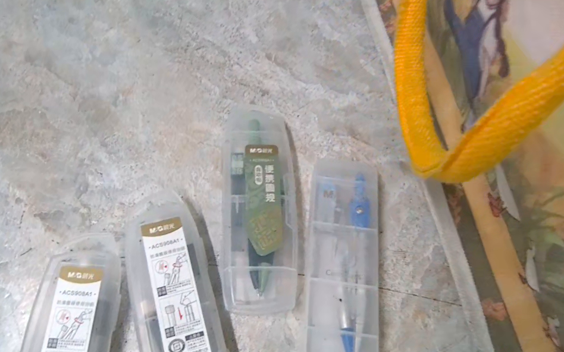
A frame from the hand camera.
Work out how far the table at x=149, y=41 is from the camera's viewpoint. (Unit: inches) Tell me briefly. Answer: About 13.4 in.
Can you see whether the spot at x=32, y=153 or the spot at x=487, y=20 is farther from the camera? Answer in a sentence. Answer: The spot at x=32, y=153, it's more distant.
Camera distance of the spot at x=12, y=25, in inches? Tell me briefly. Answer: Somewhere near 12.9 in.
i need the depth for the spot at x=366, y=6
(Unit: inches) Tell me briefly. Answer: About 14.9 in from the camera.
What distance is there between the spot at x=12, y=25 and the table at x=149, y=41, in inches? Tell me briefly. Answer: Just about 4.5 in.
